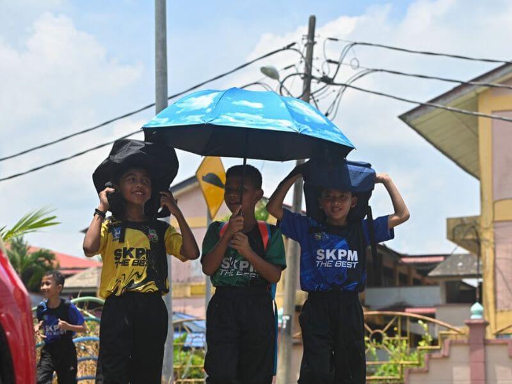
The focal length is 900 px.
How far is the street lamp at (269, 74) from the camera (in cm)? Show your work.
Opposite edges: (260, 67), (279, 77)
True size ≈ 36.6 cm
Size in pixels = √((279 - 260)² + (77 - 67)²) = 21 px
Distance = focal length × true size / size in pixels = 900 × 36.6 / 21 = 1568.6 cm
